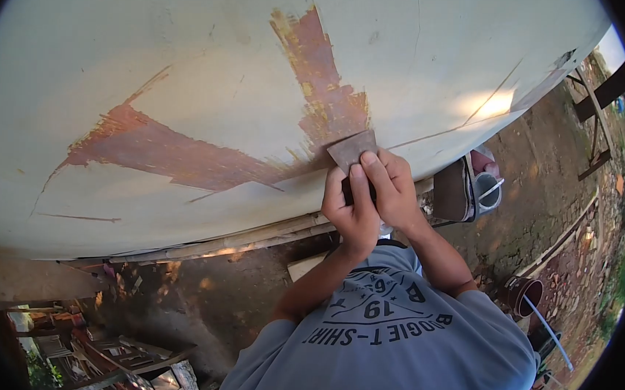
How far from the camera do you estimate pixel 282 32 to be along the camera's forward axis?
0.280 ft

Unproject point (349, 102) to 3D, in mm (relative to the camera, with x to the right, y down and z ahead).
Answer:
(31, -76, 173)

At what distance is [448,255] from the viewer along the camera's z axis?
1.039 ft

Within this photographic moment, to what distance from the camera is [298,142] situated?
0.762 feet

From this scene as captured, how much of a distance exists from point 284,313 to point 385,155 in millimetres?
351

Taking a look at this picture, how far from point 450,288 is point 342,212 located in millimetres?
263

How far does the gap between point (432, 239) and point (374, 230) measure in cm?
10.3

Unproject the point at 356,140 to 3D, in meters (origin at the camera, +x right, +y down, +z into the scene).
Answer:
(0.051, -0.061, 0.248)

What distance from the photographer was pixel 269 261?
5.839 feet

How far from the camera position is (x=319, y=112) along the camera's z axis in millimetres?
178

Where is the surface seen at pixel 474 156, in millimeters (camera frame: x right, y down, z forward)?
(936, -203, 1038)

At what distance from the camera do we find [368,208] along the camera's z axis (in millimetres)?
267

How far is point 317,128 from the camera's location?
20.7 centimetres

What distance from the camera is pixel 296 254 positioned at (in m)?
1.777

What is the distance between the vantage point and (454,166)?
79.7 centimetres
